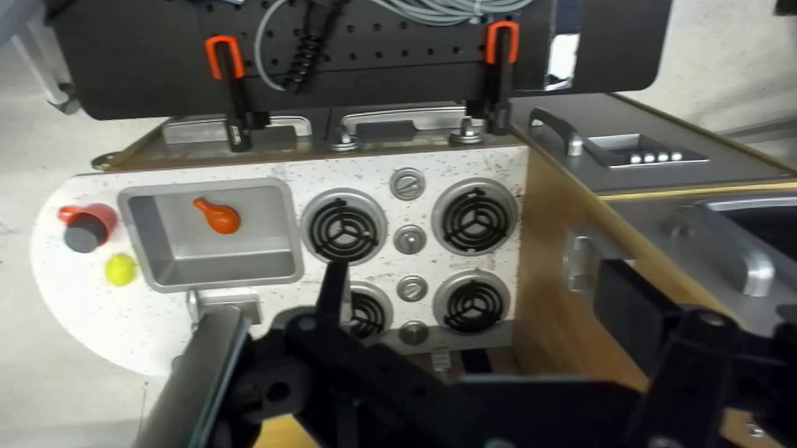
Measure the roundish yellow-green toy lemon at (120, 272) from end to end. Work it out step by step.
True size ≈ 4.8 cm
Endpoints: (120, 254), (120, 286)
Size in pixels = 286 - 254 = 32 px
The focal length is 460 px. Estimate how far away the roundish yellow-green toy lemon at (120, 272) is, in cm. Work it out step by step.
Depth = focal length × true size / size in pixels = 460 × 4.8 / 32 = 69.0 cm
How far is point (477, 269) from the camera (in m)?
0.765
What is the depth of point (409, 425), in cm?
7.7
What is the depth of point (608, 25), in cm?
45.7
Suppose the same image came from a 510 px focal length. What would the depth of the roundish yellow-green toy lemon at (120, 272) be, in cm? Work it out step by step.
Depth = focal length × true size / size in pixels = 510 × 4.8 / 32 = 76.5 cm
